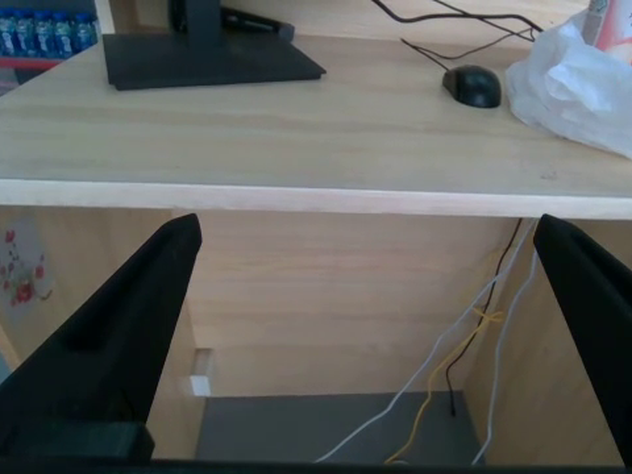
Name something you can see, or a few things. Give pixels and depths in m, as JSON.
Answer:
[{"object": "bag", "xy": [630, 99], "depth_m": 0.302}]

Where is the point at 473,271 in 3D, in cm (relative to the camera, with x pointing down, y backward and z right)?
(7.9, -93.8, 35.2)

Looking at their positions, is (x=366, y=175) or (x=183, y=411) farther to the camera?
(x=183, y=411)

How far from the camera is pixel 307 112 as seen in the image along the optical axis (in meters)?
0.403

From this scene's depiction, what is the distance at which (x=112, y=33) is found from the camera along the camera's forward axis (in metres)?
0.584

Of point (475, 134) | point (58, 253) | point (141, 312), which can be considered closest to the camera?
point (141, 312)

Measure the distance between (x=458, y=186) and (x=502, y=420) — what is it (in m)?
0.898

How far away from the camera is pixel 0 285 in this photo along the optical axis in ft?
1.377

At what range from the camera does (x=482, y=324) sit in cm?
102.2

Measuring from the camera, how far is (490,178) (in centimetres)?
30.6

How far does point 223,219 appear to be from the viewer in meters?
0.833

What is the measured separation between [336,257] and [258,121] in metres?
0.561

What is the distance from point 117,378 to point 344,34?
67.7 cm

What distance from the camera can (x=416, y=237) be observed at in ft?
2.905

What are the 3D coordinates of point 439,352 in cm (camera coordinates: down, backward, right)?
(30.1, -109.8, 32.3)

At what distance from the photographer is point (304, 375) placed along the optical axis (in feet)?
3.801

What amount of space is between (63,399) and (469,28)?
73.4cm

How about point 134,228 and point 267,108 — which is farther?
point 134,228
